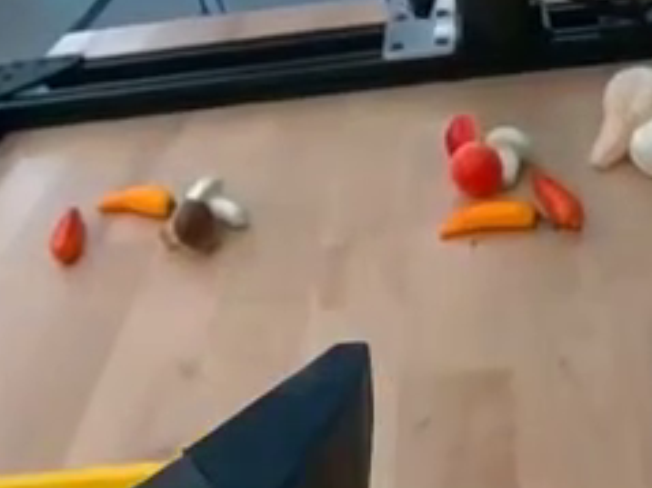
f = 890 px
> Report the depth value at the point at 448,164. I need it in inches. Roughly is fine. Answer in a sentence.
The depth at the point at 448,164 is 20 inches.
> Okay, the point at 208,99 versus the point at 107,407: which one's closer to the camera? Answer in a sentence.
Depth-wise, of the point at 208,99 and the point at 107,407, the nearer is the point at 107,407.
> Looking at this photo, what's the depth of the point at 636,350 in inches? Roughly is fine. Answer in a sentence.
The point at 636,350 sits 14 inches from the camera.
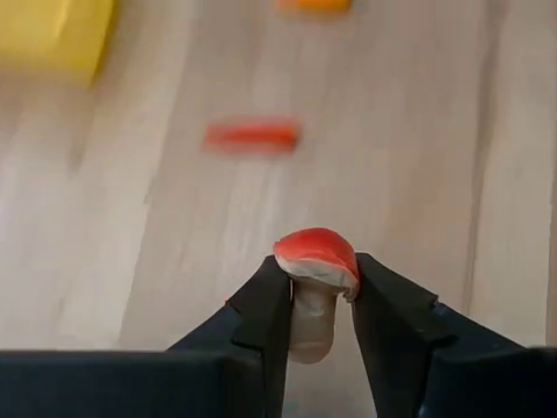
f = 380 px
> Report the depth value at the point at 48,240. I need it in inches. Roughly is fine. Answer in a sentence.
The depth at the point at 48,240 is 9 inches.
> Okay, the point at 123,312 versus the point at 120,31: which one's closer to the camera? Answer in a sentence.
Depth-wise, of the point at 123,312 and the point at 120,31, the nearer is the point at 123,312.
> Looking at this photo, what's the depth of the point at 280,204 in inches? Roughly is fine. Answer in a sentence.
The point at 280,204 sits 9 inches from the camera.
